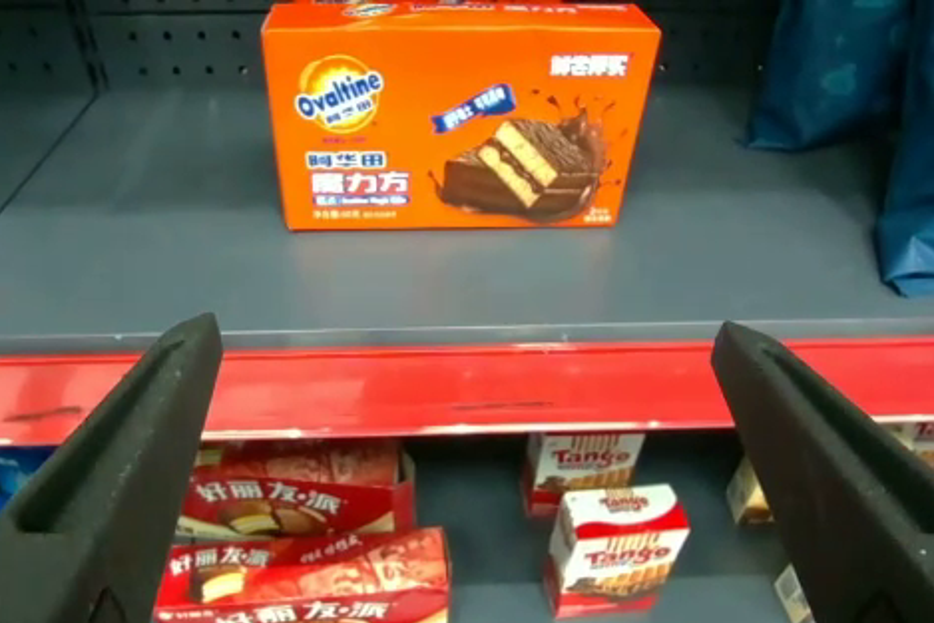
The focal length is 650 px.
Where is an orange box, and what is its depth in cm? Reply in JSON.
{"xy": [457, 110], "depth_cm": 30.5}
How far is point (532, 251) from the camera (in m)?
0.333
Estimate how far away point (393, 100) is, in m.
0.301
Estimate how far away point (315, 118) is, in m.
0.306
